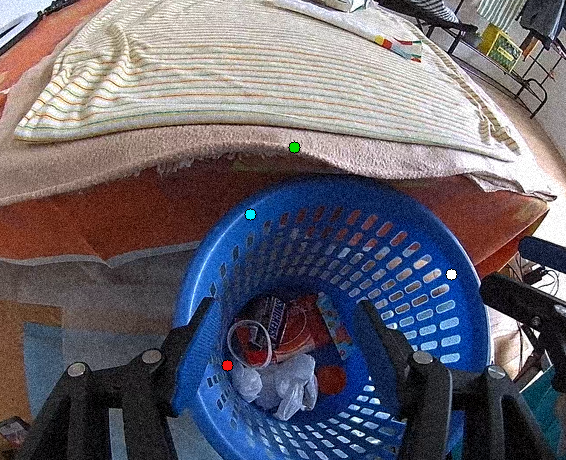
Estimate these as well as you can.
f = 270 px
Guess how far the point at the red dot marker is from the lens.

The camera is 12.5 in from the point at the red dot marker.

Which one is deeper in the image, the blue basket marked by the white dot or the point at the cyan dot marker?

I'd go with the blue basket marked by the white dot.

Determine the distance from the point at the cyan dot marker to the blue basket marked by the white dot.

Around 7.5 in.

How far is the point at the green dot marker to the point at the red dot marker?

Approximately 11.7 in.

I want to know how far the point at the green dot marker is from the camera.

The point at the green dot marker sits about 5.2 in away.

